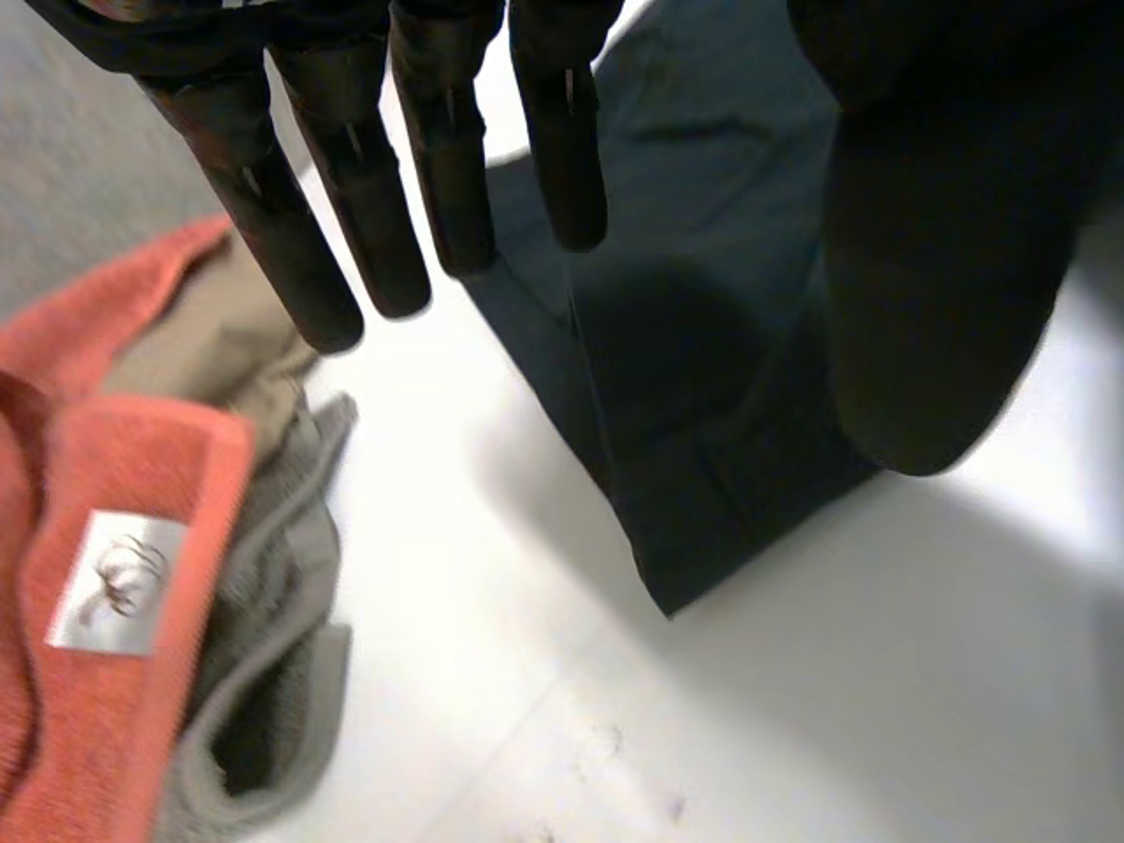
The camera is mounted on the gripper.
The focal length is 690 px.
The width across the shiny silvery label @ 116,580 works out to 3.3 cm.
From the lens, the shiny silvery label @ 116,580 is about 25.6 cm away.
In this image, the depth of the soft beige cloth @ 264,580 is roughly 28.9 cm.
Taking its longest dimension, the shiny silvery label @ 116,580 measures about 5.0 cm.
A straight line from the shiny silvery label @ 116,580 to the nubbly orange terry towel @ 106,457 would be 5.5 cm long.
